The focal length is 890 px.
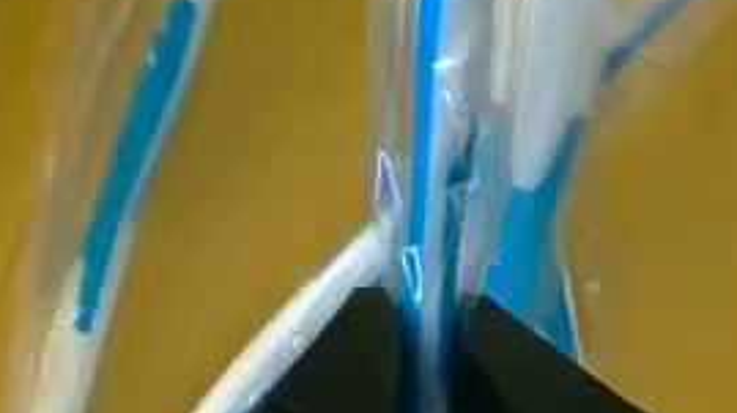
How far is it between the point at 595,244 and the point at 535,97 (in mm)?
34

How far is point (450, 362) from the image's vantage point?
9.4 cm

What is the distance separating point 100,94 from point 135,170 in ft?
0.047

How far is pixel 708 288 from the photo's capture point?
153 millimetres

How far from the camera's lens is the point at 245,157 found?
0.495 ft

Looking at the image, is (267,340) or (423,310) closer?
(423,310)

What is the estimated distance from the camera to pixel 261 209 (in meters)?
0.153

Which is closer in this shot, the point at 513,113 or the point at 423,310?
the point at 423,310

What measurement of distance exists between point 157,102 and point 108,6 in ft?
0.059

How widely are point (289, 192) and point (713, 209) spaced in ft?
0.235

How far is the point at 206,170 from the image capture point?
15.2 cm

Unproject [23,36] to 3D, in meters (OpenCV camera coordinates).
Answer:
(-0.059, -0.029, 0.150)

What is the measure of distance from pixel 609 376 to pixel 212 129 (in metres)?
0.081

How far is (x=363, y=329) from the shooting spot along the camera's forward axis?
0.094m

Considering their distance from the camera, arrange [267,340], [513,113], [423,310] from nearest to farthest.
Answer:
1. [423,310]
2. [513,113]
3. [267,340]

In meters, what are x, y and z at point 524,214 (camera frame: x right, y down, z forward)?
(0.023, 0.001, 0.131)

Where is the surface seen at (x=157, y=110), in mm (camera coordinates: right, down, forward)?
(-36, -16, 150)

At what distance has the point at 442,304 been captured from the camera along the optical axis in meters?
0.104

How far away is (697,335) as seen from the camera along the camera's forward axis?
0.155 m

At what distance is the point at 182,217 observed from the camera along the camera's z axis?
0.153 m

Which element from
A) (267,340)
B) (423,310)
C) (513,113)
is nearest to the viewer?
(423,310)

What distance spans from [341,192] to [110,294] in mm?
45

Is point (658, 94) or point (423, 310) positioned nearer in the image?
point (423, 310)
